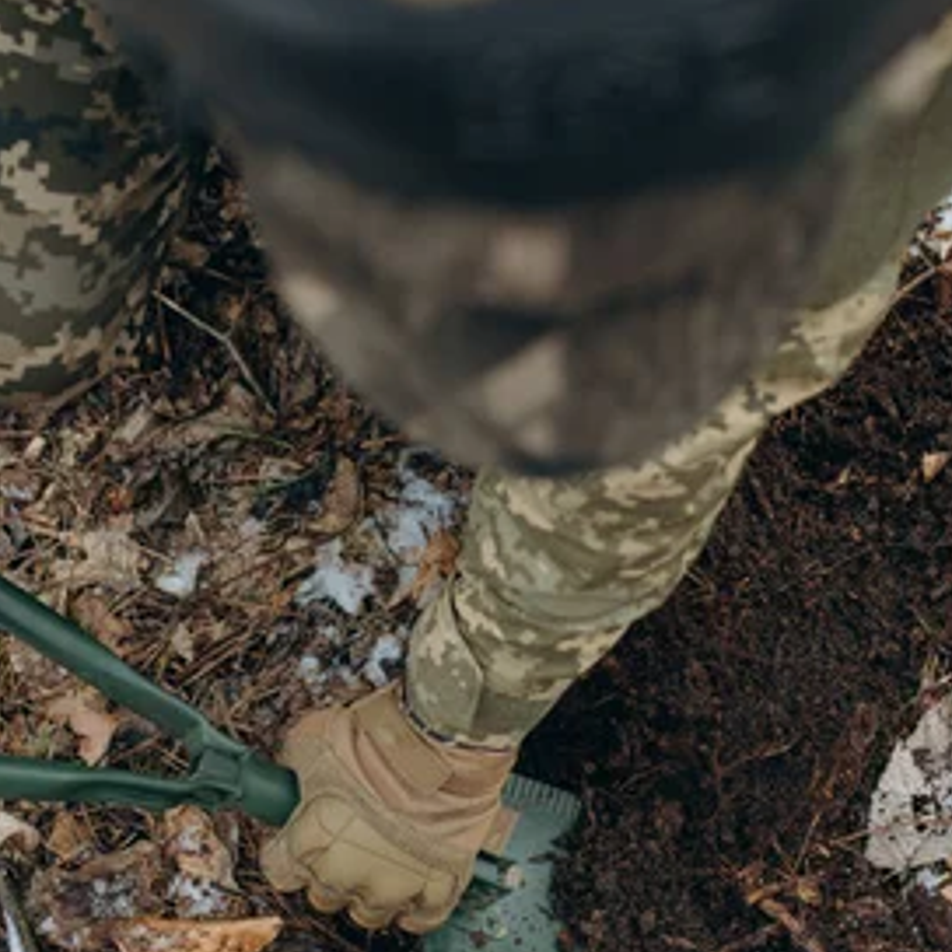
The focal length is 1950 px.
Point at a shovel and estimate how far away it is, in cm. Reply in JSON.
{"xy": [225, 778], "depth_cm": 93.2}
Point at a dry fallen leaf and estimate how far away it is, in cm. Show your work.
Position in the image: (194, 946)
Edges: (120, 950), (281, 932)
Apparent size = √((281 − 120)² + (950 − 932)²) = 162 px
Physical size ≈ 8.3 cm
Distance from the camera = focal length × physical size ÷ apparent size = 1950 × 8.3 ÷ 162 = 99.9 cm
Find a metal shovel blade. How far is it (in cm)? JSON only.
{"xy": [512, 918], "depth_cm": 100.7}
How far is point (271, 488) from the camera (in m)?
1.117
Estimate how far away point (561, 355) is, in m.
0.574
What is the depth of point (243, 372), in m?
1.122
